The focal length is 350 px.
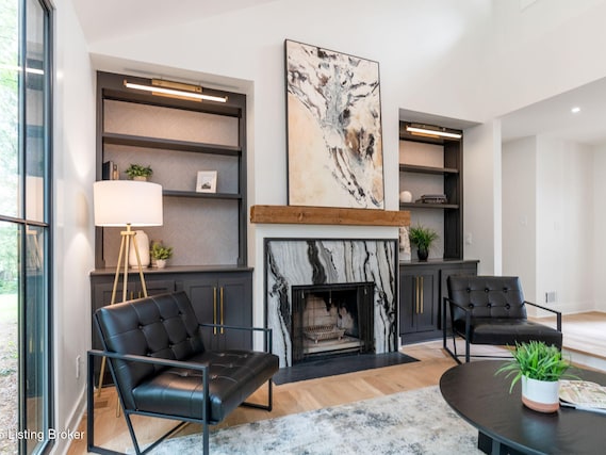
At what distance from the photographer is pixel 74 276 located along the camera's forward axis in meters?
2.31

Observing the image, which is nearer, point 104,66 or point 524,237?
point 104,66

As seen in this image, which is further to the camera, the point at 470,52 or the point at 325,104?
the point at 470,52

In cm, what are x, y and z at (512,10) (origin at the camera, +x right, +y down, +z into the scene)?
(248, -257, 415)

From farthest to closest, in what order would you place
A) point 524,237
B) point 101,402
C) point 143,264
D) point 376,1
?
point 524,237 → point 376,1 → point 143,264 → point 101,402

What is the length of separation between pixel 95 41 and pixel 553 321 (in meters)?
6.15

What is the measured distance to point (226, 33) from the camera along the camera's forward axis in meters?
3.24

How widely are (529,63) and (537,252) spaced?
265cm

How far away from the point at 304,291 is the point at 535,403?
214cm

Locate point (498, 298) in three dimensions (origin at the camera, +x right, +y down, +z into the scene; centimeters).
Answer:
(200, 73, 359)

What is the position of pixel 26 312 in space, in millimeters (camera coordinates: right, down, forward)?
(-1254, 386, 1609)

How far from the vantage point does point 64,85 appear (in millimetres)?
2117

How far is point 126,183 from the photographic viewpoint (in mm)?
2345

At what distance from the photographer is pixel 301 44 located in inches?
137

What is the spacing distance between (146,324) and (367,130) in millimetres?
2803

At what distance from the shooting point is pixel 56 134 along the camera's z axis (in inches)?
77.1

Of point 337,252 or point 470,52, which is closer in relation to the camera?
point 337,252

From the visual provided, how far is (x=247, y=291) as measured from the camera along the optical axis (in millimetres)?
3287

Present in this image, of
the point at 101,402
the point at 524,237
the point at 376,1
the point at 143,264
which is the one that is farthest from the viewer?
the point at 524,237

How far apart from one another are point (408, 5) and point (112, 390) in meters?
4.88

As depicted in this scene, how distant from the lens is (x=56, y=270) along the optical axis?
76.0 inches

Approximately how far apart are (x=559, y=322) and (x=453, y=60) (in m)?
3.15

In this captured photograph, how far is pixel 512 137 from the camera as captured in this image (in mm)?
5241
